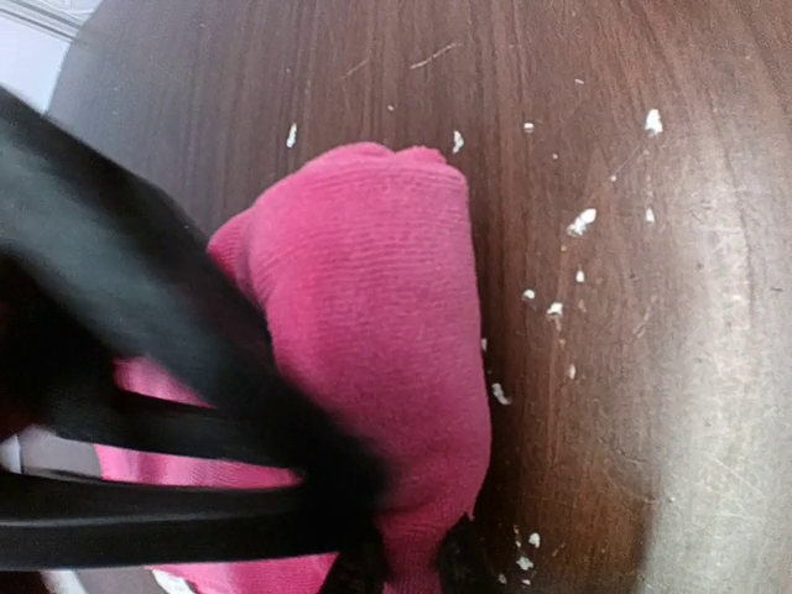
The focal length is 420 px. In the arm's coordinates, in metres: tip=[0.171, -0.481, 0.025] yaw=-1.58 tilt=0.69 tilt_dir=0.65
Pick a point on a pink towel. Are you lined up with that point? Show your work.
Pink towel: pixel (353, 253)
Where the gripper would land, going straight down: (434, 507)
Error right in the picture ≈ 0.004 m
Error up in the picture ≈ 0.059 m
Picture right, in the arm's axes = (cos(yaw), sin(yaw)) = (cos(-1.58), sin(-1.58)) = (-0.009, -1.000)
Picture up, in the arm's axes = (-sin(yaw), cos(yaw)) = (1.000, -0.009)
Move = error right * picture right + error up * picture up = 0.004 * (-0.009, -1.000) + 0.059 * (1.000, -0.009) = (0.059, -0.005) m
Target = tip + move = (0.171, -0.481) + (0.059, -0.005) = (0.230, -0.486) m
Length of the move = sqrt(0.059^2 + (-0.005)^2) = 0.059 m
Lined up (within 0.02 m)? 0.059 >= 0.02, so no
